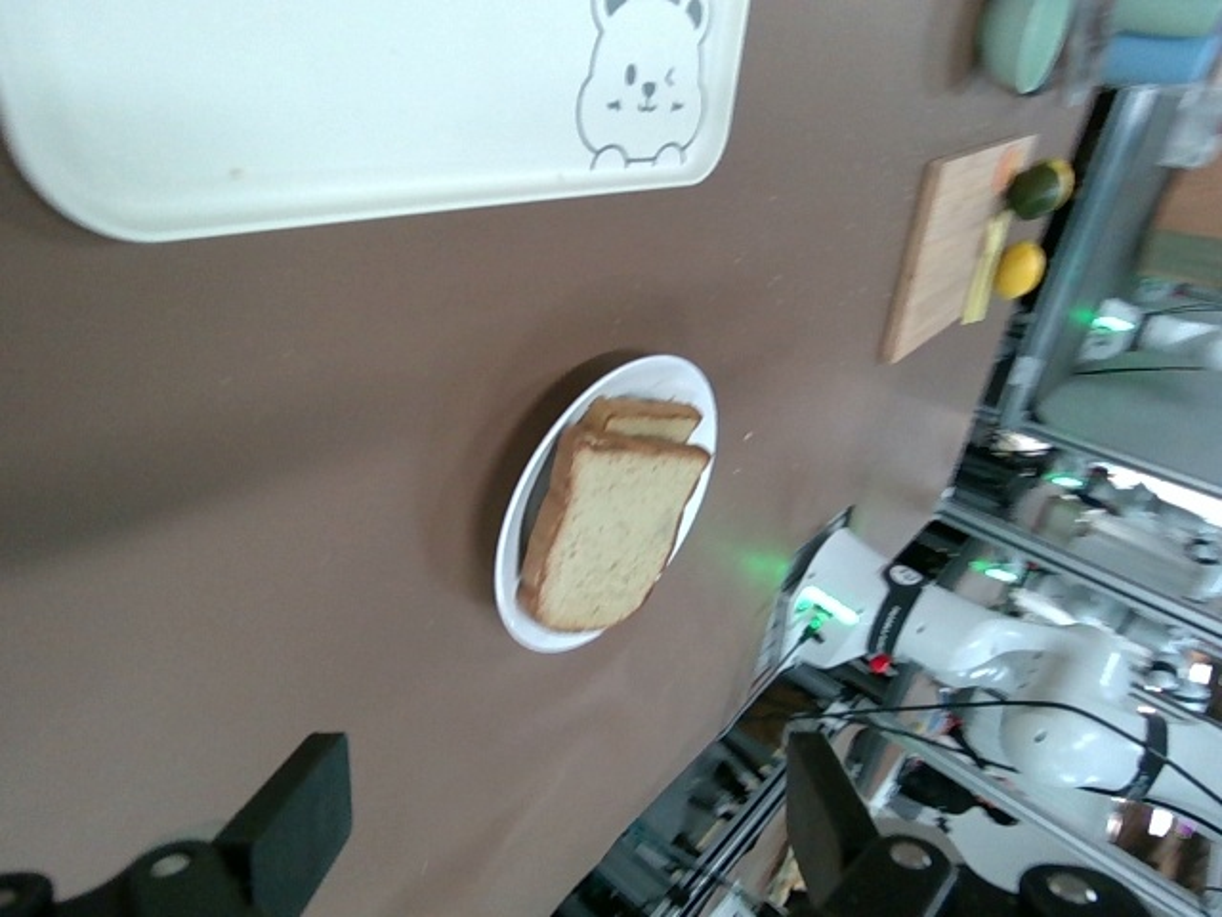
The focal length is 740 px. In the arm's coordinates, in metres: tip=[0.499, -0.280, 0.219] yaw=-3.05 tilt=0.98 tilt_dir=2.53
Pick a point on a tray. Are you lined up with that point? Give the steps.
Tray: at (289, 113)
Spot straight below the gripper: (149, 403)
Offset right in the image ≈ 0.085 m
Offset up in the image ≈ 0.088 m
Image right, in the arm's axes = (cos(yaw), sin(yaw)) = (cos(-3.05), sin(-3.05)) = (-0.996, -0.091)
Image up, in the arm's axes = (-sin(yaw), cos(yaw)) = (0.091, -0.996)
Move = offset right × image right + offset up × image up = 0.085 × (-0.996, -0.091) + 0.088 × (0.091, -0.996) = (-0.077, -0.095) m
Goal = tip + move = (0.499, -0.280) + (-0.077, -0.095) = (0.422, -0.375) m
Distance to move = √((-0.077)² + (-0.095)²) = 0.122 m
Lined up (within 0.02 m)? 0.122 ≥ 0.02, so no
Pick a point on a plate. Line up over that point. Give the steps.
Plate: at (510, 572)
Spot straight below the gripper: (149, 403)
Offset right in the image ≈ 0.141 m
Offset up in the image ≈ -0.188 m
Image right, in the arm's axes = (cos(yaw), sin(yaw)) = (cos(-3.05), sin(-3.05)) = (-0.996, -0.091)
Image up, in the arm's axes = (-sin(yaw), cos(yaw)) = (0.091, -0.996)
Move = offset right × image right + offset up × image up = 0.141 × (-0.996, -0.091) + (-0.188) × (0.091, -0.996) = (-0.158, 0.174) m
Goal = tip + move = (0.499, -0.280) + (-0.158, 0.174) = (0.341, -0.106) m
Distance to move = √((-0.158)² + 0.174²) = 0.235 m
Already lined up (within 0.02 m)? 0.235 ≥ 0.02, so no
